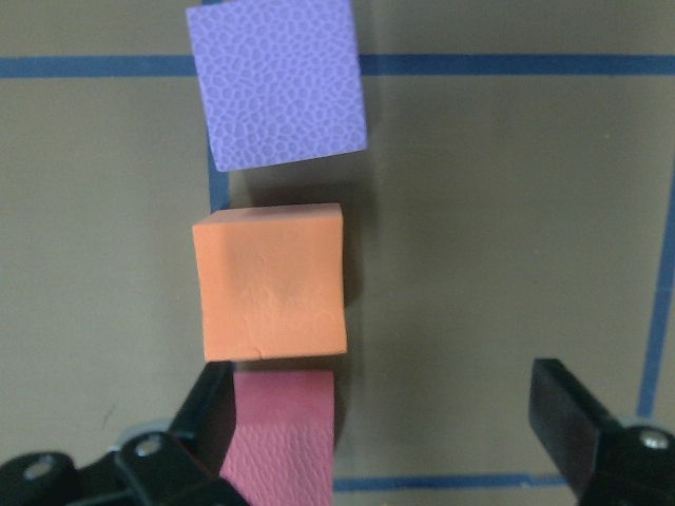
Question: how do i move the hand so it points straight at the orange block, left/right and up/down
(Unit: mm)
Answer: Left 45 mm, up 25 mm

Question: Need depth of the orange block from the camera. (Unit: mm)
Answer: 204 mm

